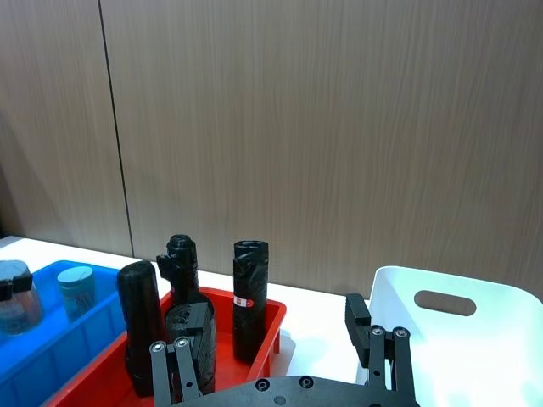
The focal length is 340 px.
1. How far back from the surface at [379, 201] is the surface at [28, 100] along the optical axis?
5.7 in behind.
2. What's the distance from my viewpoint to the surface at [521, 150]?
Roughly 18.3 in from the viewpoint.
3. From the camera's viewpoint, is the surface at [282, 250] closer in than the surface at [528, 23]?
no
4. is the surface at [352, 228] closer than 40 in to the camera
yes
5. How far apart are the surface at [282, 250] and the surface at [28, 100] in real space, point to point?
Estimated: 24.2 in.
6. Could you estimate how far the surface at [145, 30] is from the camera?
22.8 in, roughly.
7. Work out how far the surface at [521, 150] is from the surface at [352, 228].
My estimate is 10.5 in.
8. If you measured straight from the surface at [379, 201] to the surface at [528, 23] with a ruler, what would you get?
Somewhere around 11.8 in.
